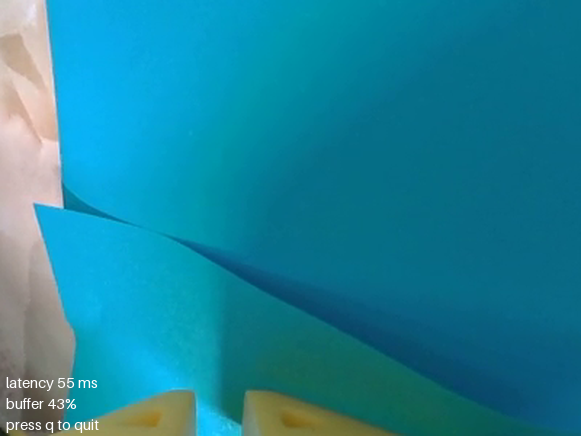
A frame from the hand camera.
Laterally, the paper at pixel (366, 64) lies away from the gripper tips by 15 mm right.
